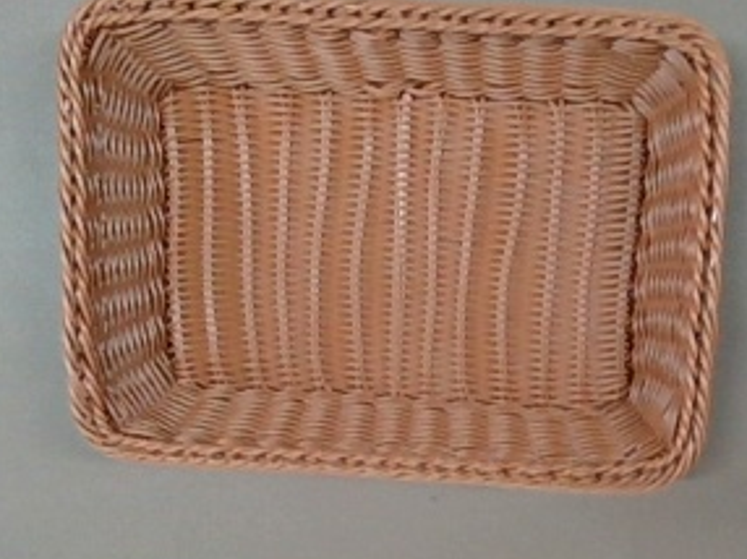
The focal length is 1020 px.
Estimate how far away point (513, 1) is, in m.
0.57
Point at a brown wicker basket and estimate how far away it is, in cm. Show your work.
Pixel: (387, 239)
Edges: (63, 223), (718, 255)
Apparent size = √((718 - 63)² + (255 - 223)²) = 656 px
Physical size ≈ 34.7 cm
Distance = focal length × physical size / apparent size = 1020 × 34.7 / 656 = 54.0 cm
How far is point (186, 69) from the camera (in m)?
0.57
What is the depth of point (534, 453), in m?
0.57
